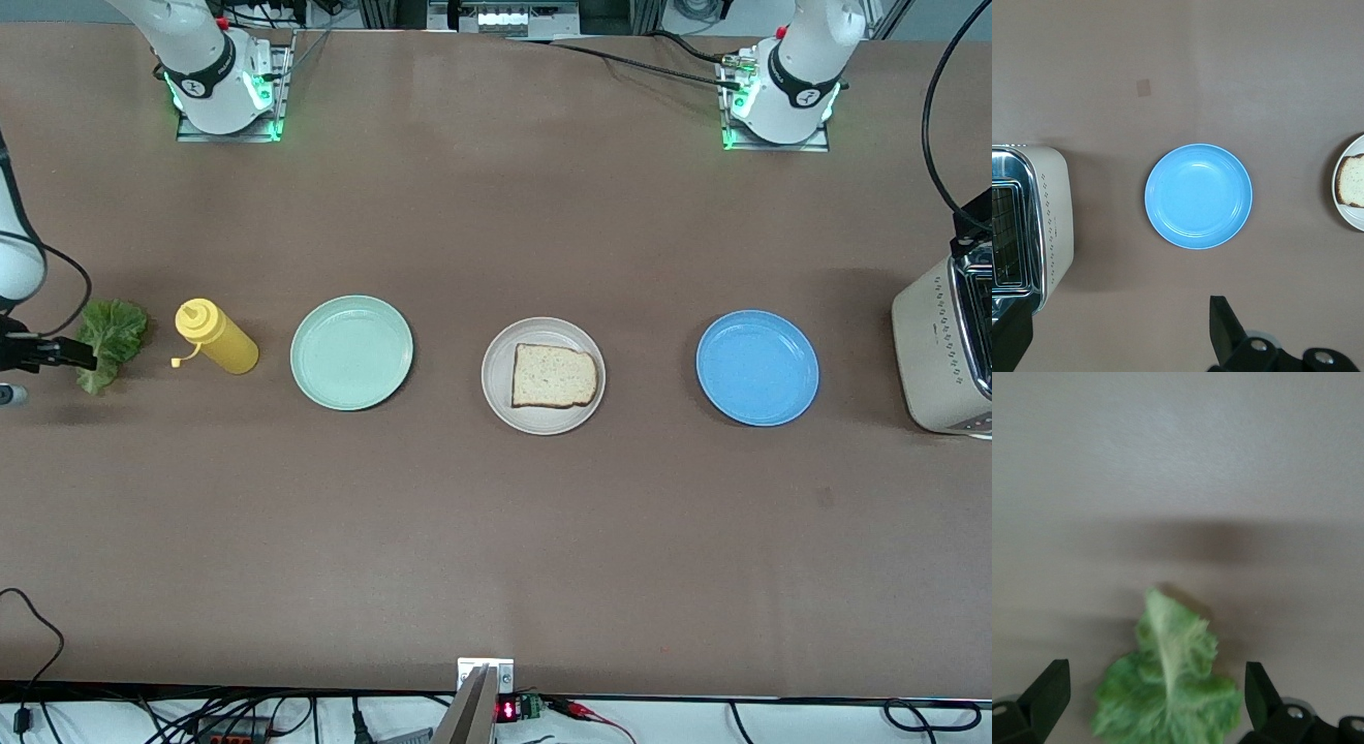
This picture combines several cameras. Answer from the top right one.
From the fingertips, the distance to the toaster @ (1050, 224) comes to 30.5 cm.
